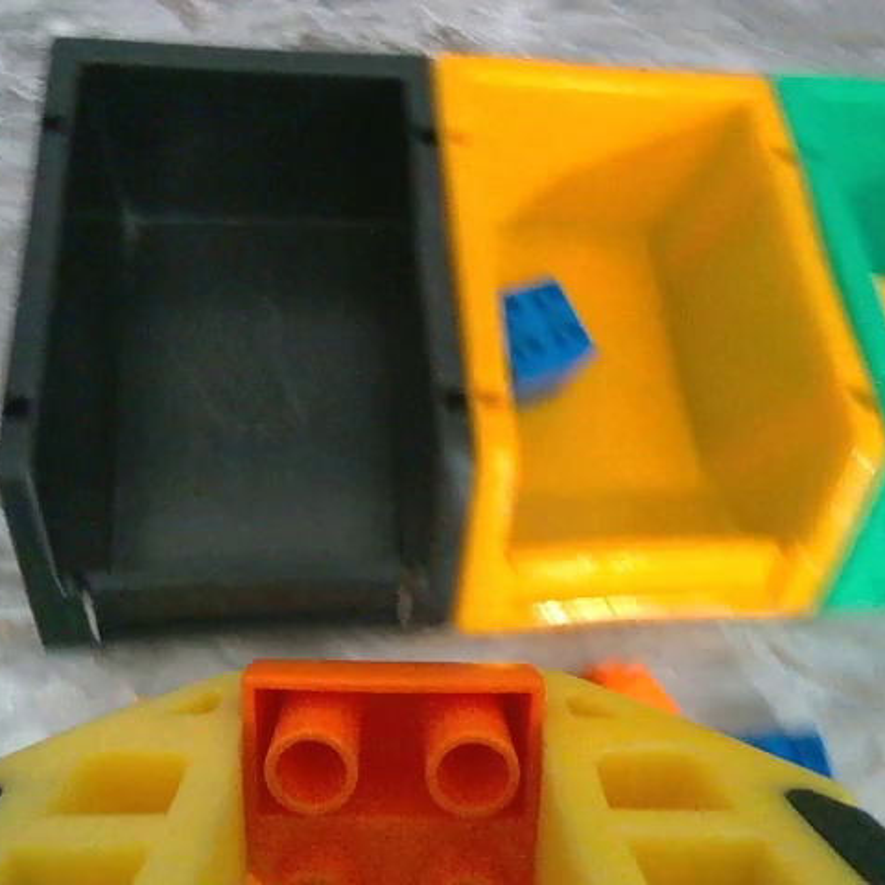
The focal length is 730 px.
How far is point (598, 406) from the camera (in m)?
0.28
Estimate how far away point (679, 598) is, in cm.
22.8
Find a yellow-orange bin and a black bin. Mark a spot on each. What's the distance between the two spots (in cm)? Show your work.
Yellow-orange bin: at (696, 478), depth ≈ 27.9 cm
Black bin: at (233, 443), depth ≈ 26.3 cm
Offset in the image plane ≈ 17.6 cm
Depth offset = 27.9 − 26.3 = 1.6 cm
Straight-line distance = √(offset in the image plane² + depth offset²) = √(17.6² + 1.6²) = 17.7 cm
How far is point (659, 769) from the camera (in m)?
0.07
